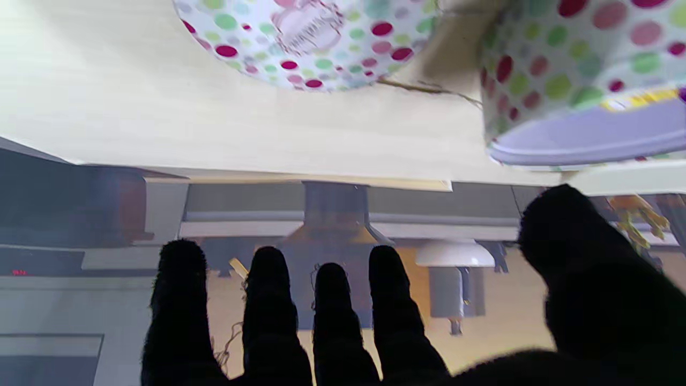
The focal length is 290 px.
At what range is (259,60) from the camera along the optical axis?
18.6 cm

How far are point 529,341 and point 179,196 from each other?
2.208 feet

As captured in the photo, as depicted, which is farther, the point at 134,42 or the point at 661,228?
the point at 661,228

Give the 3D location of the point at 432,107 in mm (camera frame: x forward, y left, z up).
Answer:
(273, -88, 79)

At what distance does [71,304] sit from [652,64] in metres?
0.673

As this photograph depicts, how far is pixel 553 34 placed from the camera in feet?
0.438

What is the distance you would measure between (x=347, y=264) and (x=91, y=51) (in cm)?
41.9

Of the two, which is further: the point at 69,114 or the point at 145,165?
the point at 145,165

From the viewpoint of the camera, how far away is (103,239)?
0.484 metres

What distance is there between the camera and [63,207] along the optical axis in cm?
48.4

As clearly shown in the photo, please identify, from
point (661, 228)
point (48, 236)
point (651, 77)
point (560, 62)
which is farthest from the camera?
point (661, 228)

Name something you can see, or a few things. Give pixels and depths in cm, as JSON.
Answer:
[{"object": "lid", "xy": [312, 39], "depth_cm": 16.5}]

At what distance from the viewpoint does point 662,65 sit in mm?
105

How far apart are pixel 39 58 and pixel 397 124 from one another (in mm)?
300

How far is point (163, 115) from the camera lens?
0.300 meters

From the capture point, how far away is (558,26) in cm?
13.1

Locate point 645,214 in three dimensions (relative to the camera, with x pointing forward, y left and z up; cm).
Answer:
(64.0, -68.3, -5.0)

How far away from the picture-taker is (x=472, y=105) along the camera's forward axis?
26.7cm
